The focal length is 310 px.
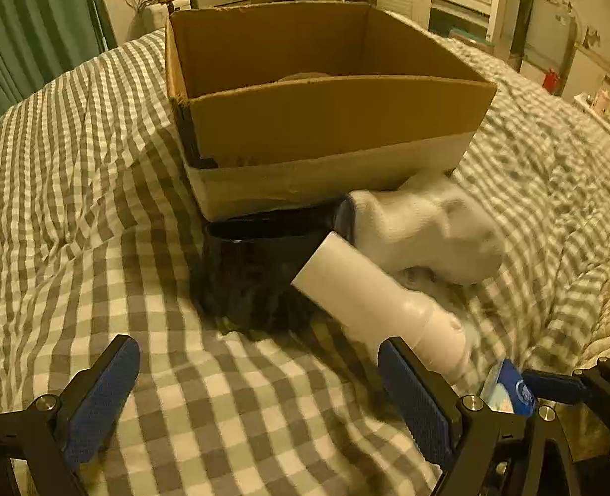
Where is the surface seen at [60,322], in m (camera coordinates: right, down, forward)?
(-0.118, 0.037, 0.111)

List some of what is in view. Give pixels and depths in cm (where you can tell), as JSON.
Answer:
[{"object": "cardboard box", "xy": [319, 121], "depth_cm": 14.2}, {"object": "tissue pack", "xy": [510, 393]}]

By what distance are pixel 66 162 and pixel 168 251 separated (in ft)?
0.801

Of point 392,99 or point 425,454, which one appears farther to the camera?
point 392,99

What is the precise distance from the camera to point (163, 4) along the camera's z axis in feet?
4.130

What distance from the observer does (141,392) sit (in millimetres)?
92

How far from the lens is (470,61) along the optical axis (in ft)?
1.575

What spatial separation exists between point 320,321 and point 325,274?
41 mm

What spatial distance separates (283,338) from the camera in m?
0.152

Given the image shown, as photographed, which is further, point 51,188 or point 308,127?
point 51,188

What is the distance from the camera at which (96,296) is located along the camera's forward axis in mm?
125

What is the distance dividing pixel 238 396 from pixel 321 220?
4.14 inches

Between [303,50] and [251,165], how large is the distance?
211mm

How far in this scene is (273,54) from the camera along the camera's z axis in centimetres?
26.7

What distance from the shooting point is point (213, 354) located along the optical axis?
12.6cm

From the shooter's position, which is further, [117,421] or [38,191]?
[38,191]

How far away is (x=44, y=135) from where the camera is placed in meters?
0.300

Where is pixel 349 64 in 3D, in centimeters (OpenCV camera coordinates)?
(5.9, -21.1, 30.8)
